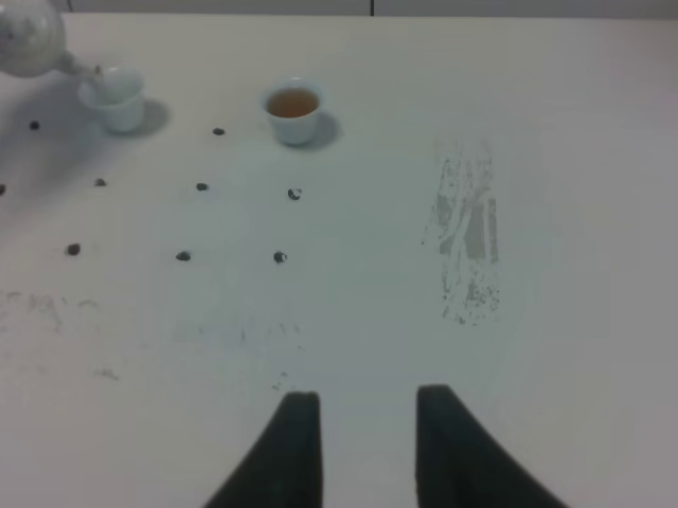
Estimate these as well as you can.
the spot at pixel column 470, row 407 distance to camera (mm) ... 394
closer: the spot at pixel column 338, row 477 or the spot at pixel column 29, row 284 ... spot at pixel column 338, row 477
depth at the spot at pixel column 611, row 386 (mm) ... 396
